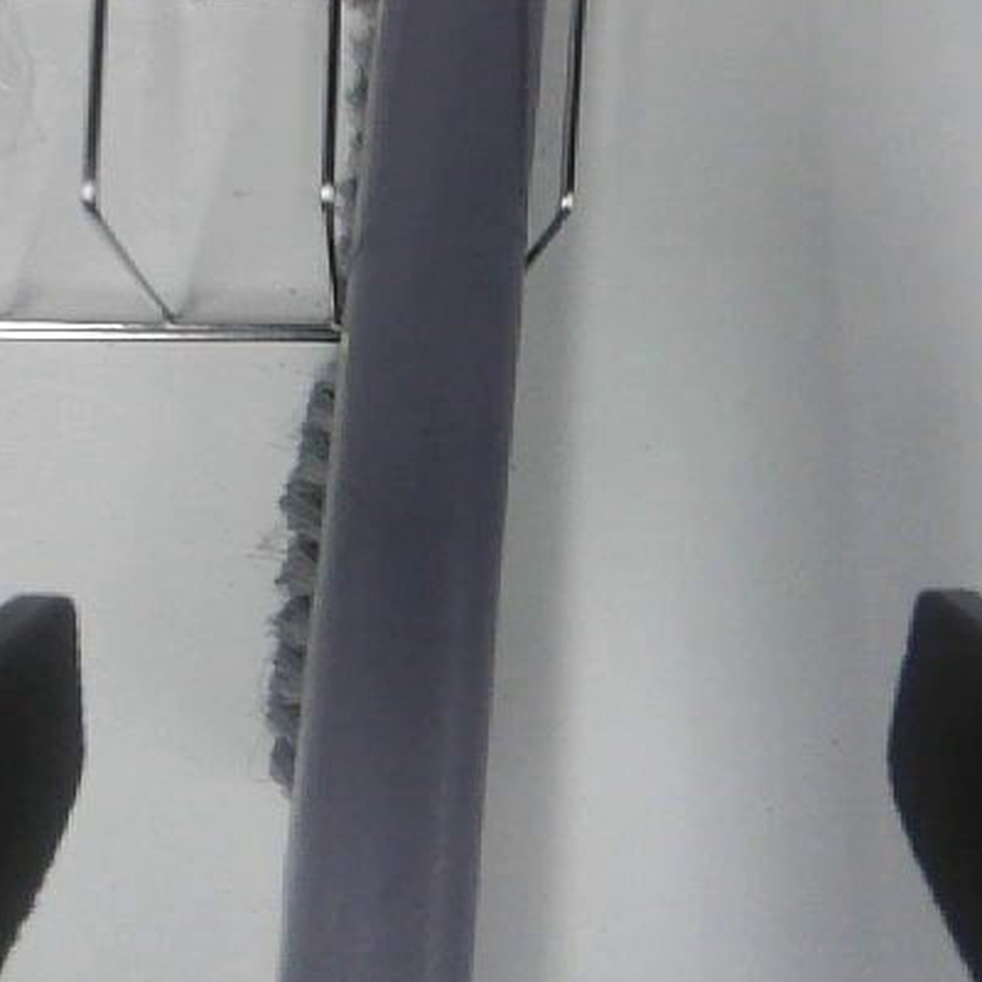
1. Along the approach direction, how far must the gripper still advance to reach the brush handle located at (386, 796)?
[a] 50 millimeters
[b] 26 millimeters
a
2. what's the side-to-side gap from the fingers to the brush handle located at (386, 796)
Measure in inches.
0.6 inches to the left.
